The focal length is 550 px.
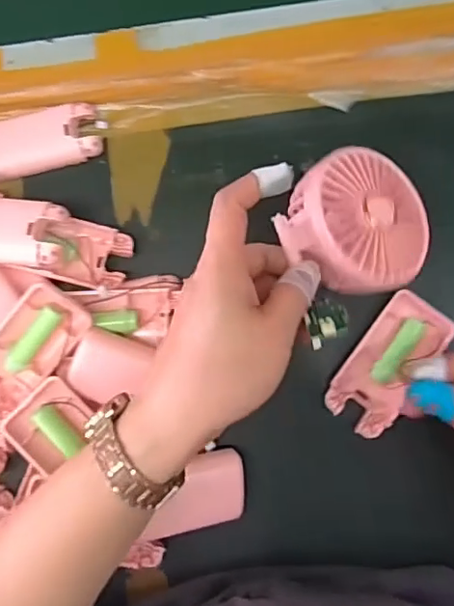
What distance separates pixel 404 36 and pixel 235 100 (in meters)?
0.13

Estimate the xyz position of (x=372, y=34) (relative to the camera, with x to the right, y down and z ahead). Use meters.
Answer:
(0.106, -0.195, 0.379)

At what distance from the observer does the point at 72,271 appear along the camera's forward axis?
1.251 ft

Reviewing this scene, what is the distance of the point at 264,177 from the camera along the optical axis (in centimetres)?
29.5

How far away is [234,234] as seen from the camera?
285 mm

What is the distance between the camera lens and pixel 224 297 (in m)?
0.27

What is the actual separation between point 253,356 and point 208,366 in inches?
0.84

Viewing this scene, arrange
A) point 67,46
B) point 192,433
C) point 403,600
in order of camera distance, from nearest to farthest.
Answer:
point 192,433 < point 403,600 < point 67,46

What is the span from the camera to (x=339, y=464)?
0.47 metres

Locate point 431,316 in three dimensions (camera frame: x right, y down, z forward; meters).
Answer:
(0.137, 0.007, 0.379)

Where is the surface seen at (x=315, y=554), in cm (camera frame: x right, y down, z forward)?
(6.8, 19.1, 46.1)

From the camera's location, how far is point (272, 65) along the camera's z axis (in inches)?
14.95

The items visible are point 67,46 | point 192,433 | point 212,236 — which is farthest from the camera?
point 67,46

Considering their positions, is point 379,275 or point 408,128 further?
point 408,128

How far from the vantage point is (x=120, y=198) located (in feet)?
1.31

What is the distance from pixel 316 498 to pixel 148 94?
13.56 inches

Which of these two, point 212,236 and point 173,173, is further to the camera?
point 173,173

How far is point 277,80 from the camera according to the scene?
0.39m

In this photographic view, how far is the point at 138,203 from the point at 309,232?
14.2 centimetres

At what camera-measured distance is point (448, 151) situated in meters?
0.42

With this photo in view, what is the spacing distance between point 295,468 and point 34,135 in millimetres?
333

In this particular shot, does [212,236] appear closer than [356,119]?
Yes

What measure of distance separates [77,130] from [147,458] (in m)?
0.25
